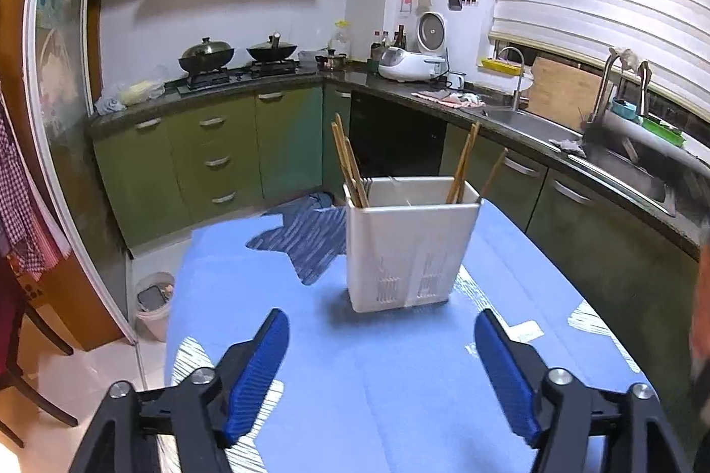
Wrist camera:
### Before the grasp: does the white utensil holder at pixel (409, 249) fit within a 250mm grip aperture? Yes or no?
yes

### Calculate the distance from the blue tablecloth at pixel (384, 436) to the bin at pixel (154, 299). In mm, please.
My estimate is 1188mm.

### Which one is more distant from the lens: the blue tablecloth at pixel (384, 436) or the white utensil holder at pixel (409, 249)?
Farther: the white utensil holder

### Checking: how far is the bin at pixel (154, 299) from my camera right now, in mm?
Depth: 1004mm.

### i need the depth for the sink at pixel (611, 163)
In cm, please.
I'd say 82.4cm.

